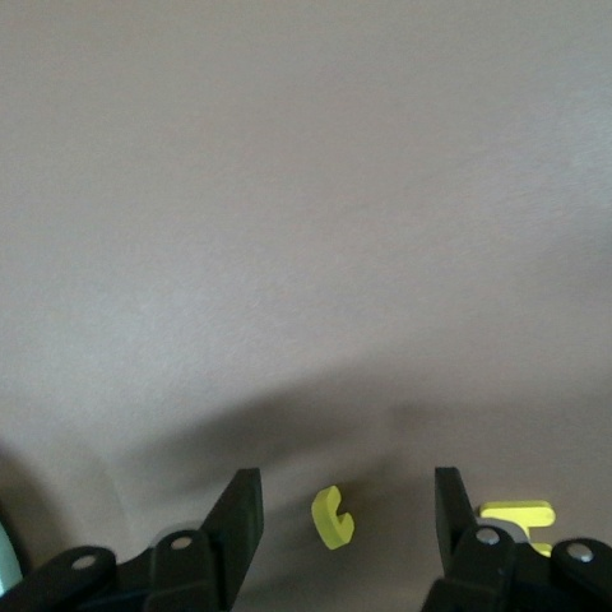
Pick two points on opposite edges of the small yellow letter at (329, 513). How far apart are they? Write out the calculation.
Actual size ≈ 2.6 cm
Opposite edges: (319, 492), (345, 544)
Apparent size = √((345 - 319)² + (544 - 492)²) = 58 px
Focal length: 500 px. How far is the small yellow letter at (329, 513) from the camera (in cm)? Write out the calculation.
Distance = focal length × actual size / apparent size = 500 × 2.6 / 58 = 22.4 cm
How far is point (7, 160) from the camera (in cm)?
25.7
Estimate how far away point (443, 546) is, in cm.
13.6
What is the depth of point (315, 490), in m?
0.240
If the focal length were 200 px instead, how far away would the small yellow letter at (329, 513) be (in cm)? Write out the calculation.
Distance = focal length × actual size / apparent size = 200 × 2.6 / 58 = 9.0 cm
